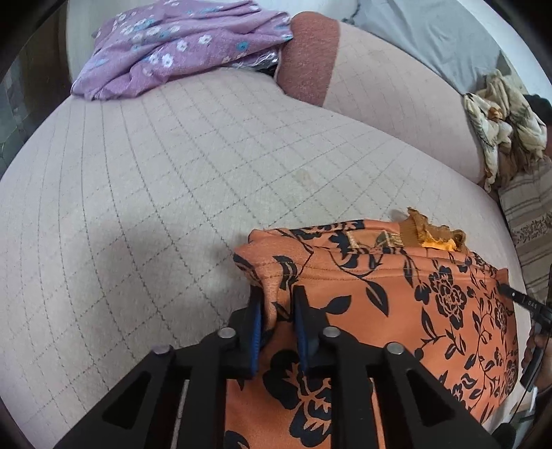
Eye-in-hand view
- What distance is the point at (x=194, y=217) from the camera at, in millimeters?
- 169 millimeters
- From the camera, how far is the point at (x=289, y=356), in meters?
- 0.106 meters
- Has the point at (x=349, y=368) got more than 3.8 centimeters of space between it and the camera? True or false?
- true
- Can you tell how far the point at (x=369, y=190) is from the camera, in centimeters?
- 24.7 centimeters
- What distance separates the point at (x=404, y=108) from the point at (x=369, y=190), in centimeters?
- 32.3 centimeters
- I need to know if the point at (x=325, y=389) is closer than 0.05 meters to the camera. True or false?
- false
